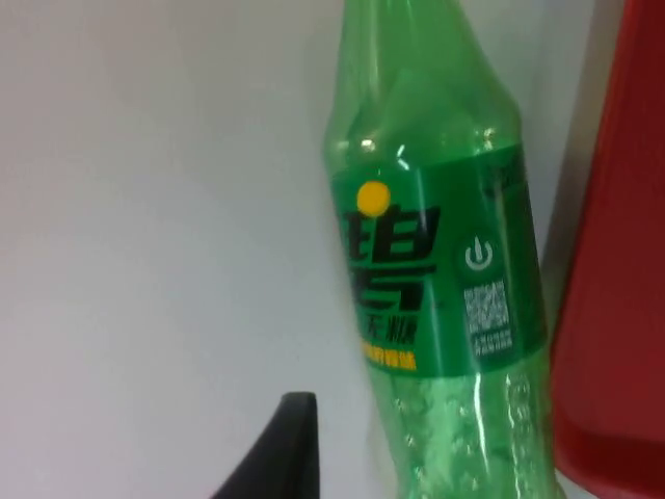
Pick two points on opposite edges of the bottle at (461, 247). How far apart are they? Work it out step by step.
True size ≈ 5.6 cm
Edge pixels: (348, 262), (533, 238)
Size in the image = sqrt((533 - 348)^2 + (262 - 238)^2) = 187 px
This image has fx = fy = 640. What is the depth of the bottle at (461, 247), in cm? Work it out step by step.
Depth = focal length * true size / size in the image = 640 * 5.6 / 187 = 19.2 cm
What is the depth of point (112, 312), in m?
0.24
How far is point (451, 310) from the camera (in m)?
0.18
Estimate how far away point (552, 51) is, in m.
0.23
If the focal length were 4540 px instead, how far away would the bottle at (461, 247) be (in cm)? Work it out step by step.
Depth = focal length * true size / size in the image = 4540 * 5.6 / 187 = 136.0 cm
